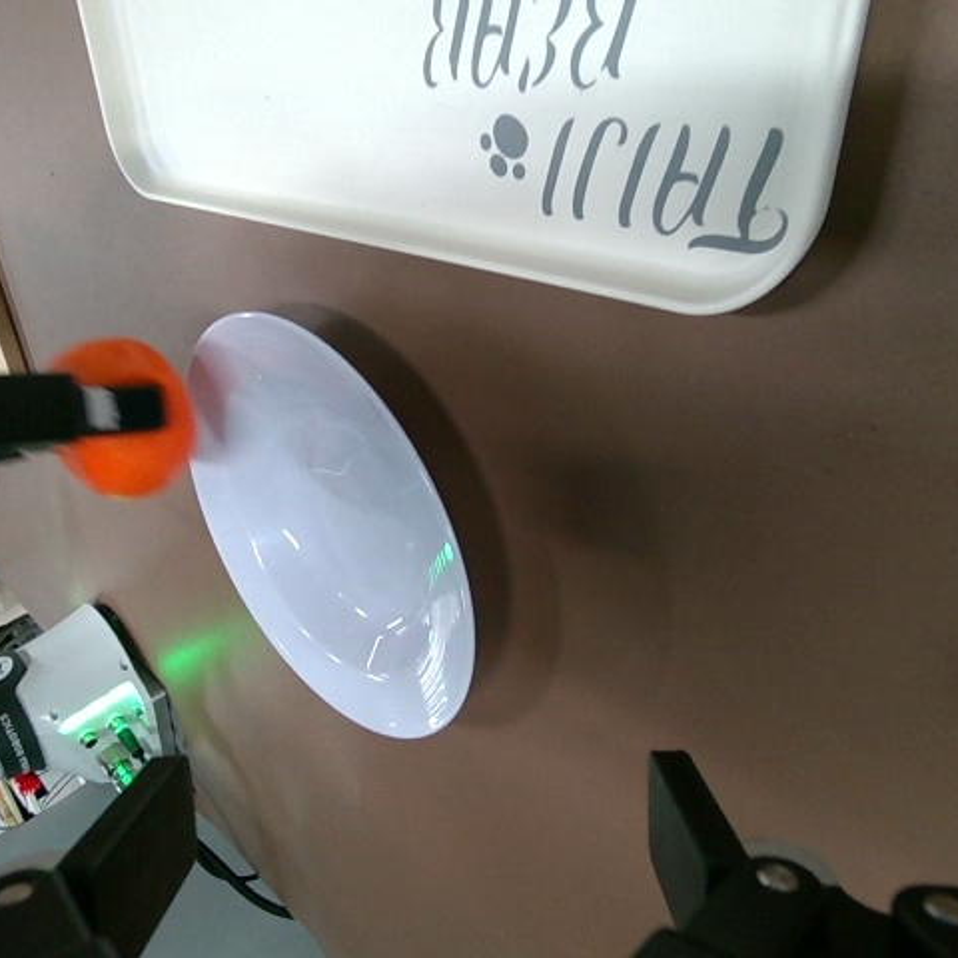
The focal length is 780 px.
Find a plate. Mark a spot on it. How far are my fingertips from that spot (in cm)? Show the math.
Where the fingertips would meet: at (422, 763), depth ≈ 16.4 cm
Plate: at (338, 529), depth ≈ 40.2 cm
Ahead = object depth - fingertip depth = 40.2 - 16.4 = 23.8 cm
Right of the fingertips ≈ -6.0 cm
Down from the fingertips ≈ -3.5 cm
Total distance = √(ahead² + right² + down²) = √(23.8² + (-6.0)² + (-3.5)²) = 24.8 cm
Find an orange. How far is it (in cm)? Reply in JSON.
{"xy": [130, 468], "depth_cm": 38.3}
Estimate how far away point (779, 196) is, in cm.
19.5
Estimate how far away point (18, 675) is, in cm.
76.0
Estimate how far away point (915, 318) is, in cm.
18.6
